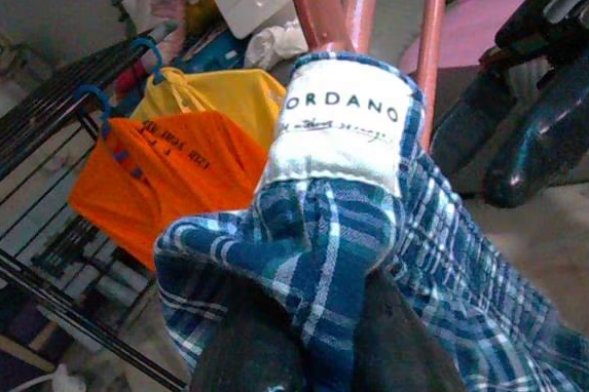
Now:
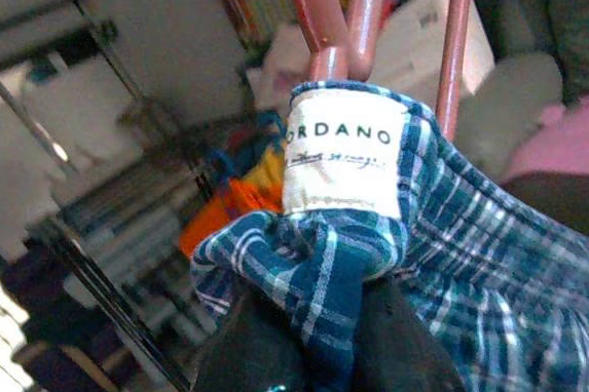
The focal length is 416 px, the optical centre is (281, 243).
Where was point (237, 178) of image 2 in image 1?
[122, 116]
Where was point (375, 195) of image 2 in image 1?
moved
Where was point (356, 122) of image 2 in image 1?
moved
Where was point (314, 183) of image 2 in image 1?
moved
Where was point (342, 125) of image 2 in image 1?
moved
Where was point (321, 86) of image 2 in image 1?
moved
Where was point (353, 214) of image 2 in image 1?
moved
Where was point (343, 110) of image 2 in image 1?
moved
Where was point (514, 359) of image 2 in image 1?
moved
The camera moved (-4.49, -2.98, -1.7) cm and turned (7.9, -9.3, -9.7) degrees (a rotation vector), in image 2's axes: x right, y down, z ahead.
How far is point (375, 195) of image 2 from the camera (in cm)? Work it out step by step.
Same point in image 1: it moved, so can't triangulate
Depth ≈ 7.6 cm
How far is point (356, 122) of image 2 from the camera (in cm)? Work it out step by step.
Same point in image 1: it moved, so can't triangulate
Depth ≈ 7.7 cm
